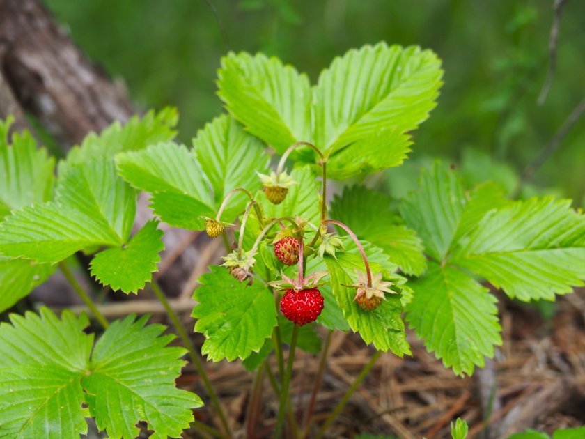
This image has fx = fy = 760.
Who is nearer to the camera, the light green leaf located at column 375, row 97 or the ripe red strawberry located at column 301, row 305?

That would be the ripe red strawberry.

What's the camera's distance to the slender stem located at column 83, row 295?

About 24.4 centimeters from the camera.

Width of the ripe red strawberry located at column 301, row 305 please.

That'd be about 1.0 centimeters.

